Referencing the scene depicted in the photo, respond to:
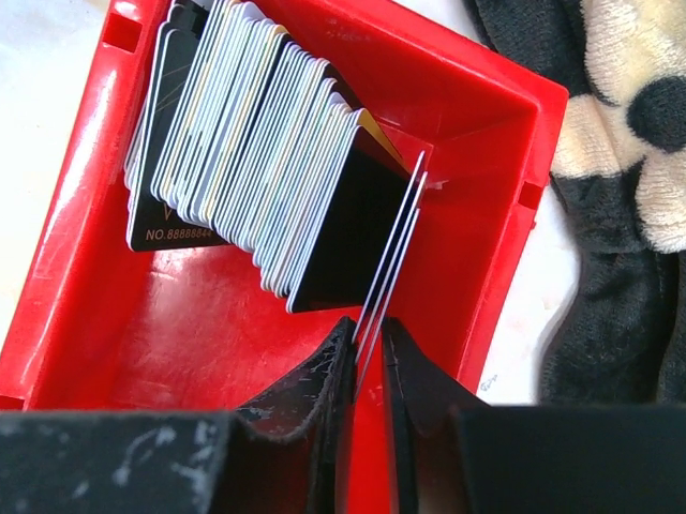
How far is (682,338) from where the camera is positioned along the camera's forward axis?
0.568 feet

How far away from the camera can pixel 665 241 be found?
165 millimetres

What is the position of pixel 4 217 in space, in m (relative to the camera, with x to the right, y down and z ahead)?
(-0.120, -0.014, 0.175)

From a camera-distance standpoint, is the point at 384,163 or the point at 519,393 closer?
the point at 384,163

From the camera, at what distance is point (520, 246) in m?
0.132

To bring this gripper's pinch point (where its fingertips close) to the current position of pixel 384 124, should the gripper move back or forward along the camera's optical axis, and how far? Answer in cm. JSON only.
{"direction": "forward", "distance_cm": 3.9}

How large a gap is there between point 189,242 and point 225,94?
0.041 meters

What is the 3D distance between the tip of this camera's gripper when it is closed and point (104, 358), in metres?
0.089

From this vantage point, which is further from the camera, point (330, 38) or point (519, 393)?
point (519, 393)

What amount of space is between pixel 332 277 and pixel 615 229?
13.1cm

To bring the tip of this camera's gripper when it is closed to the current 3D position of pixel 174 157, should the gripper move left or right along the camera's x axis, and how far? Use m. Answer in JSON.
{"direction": "left", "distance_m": 0.050}

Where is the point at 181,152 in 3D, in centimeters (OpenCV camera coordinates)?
(-3.9, -2.5, 11.6)

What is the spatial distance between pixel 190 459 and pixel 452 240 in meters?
0.134

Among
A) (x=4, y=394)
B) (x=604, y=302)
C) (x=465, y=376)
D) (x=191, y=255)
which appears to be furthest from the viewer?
(x=604, y=302)

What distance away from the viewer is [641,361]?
201mm

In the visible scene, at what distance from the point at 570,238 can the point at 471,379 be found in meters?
0.127

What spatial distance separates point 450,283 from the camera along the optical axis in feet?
0.490

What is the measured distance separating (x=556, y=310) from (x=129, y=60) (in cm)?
20.8

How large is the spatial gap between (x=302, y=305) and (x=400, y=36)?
0.245ft

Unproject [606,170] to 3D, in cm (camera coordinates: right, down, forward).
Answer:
(10.6, -3.5, 17.8)

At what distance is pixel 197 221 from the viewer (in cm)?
11.9

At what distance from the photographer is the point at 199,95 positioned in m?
0.116

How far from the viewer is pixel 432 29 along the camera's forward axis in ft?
0.395

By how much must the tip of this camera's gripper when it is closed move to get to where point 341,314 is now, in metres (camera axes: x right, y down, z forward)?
(-0.009, 0.003, 0.048)

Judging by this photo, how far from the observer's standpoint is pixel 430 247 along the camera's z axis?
6.79 inches

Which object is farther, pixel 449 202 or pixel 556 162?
pixel 556 162

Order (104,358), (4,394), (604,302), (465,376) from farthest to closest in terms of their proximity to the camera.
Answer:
1. (604,302)
2. (104,358)
3. (465,376)
4. (4,394)
